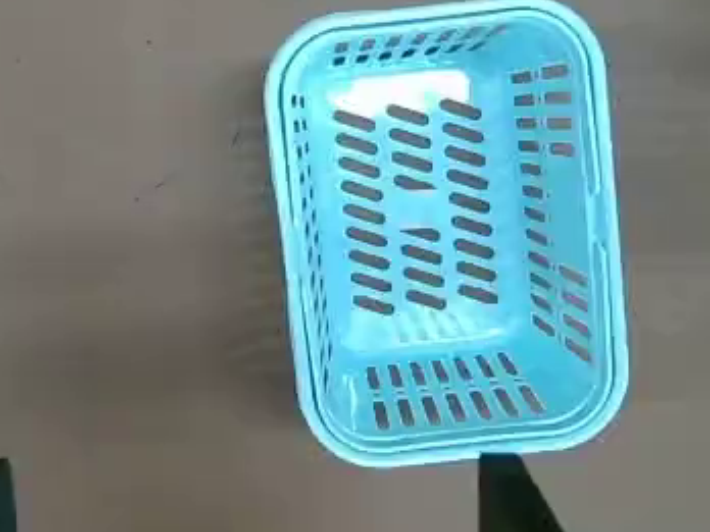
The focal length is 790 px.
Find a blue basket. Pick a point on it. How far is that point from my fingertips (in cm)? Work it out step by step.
Where the fingertips would meet: at (253, 461), depth ≈ 15.6 cm
Blue basket: at (449, 235), depth ≈ 61.6 cm
Forward = object depth - fingertip depth = 61.6 - 15.6 = 46.0 cm
Right of the fingertips ≈ 12.8 cm
Down from the fingertips ≈ -1.5 cm
Distance = √(forward² + right² + down²) = √(46.0² + 12.8² + (-1.5)²) = 47.8 cm
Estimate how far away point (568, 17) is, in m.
0.451
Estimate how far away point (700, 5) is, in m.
0.607
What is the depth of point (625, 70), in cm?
61.1
